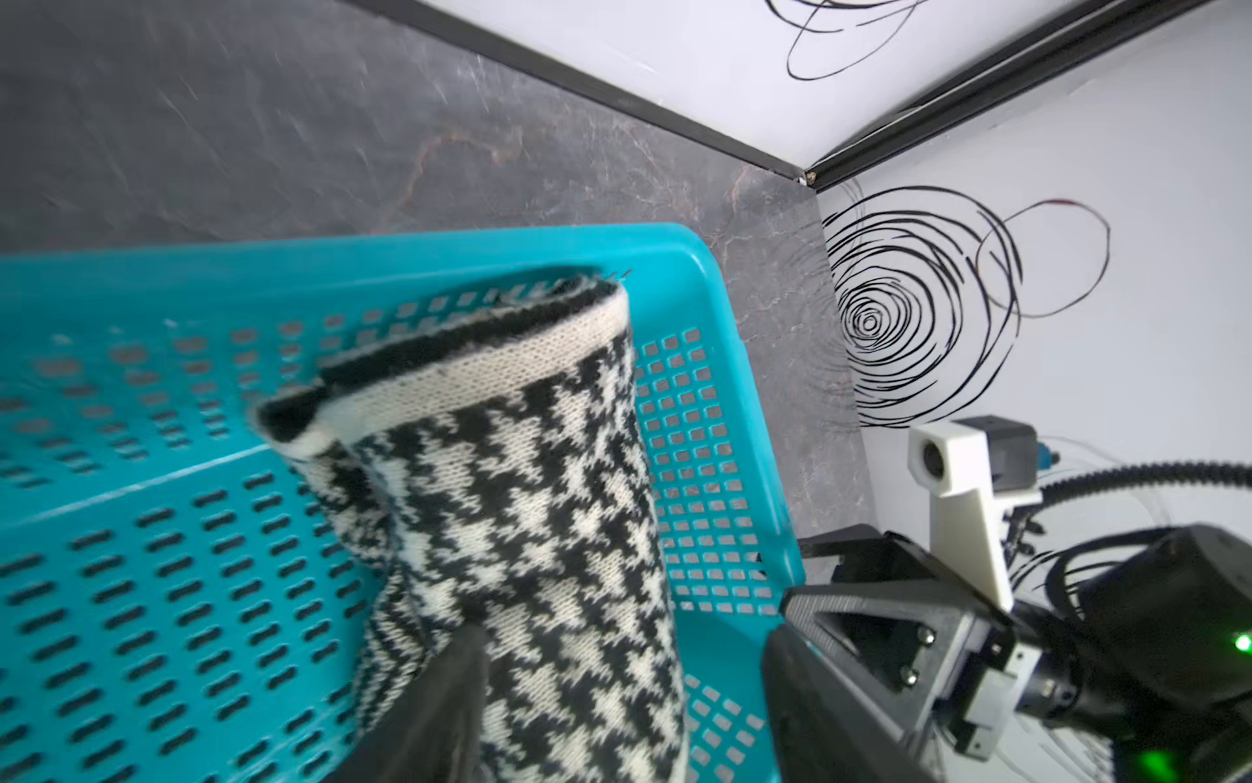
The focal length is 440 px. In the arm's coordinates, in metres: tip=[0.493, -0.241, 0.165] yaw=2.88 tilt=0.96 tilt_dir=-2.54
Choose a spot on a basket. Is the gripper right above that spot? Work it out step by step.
Basket: pixel (184, 591)
Spot straight below the gripper: (478, 589)
Gap right in the picture ≈ -0.073 m
Gap up in the picture ≈ -0.003 m
Picture right, in the arm's axes = (cos(yaw), sin(yaw)) = (cos(2.88), sin(2.88)) = (-0.966, 0.259)
Picture up, in the arm's axes = (-sin(yaw), cos(yaw)) = (-0.259, -0.966)
Move = gap right × picture right + gap up × picture up = -0.073 × (-0.966, 0.259) + (-0.003) × (-0.259, -0.966) = (0.071, -0.016) m
Target = tip + move = (0.493, -0.241) + (0.071, -0.016) = (0.564, -0.257) m
Length of the move = √(0.071² + (-0.016)²) = 0.073 m
Lined up (within 0.02 m)? 0.073 ≥ 0.02, so no
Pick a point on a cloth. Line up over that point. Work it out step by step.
Cloth: pixel (463, 444)
Spot straight below the gripper: (478, 589)
Gap right in the picture ≈ -0.015 m
Gap up in the picture ≈ 0.044 m
Picture right, in the arm's axes = (cos(yaw), sin(yaw)) = (cos(2.88), sin(2.88)) = (-0.966, 0.259)
Picture up, in the arm's axes = (-sin(yaw), cos(yaw)) = (-0.259, -0.966)
Move = gap right × picture right + gap up × picture up = -0.015 × (-0.966, 0.259) + 0.044 × (-0.259, -0.966) = (0.003, -0.046) m
Target = tip + move = (0.493, -0.241) + (0.003, -0.046) = (0.496, -0.287) m
Length of the move = √(0.003² + (-0.046)²) = 0.046 m
Lined up already (within 0.02 m)? 0.046 ≥ 0.02, so no
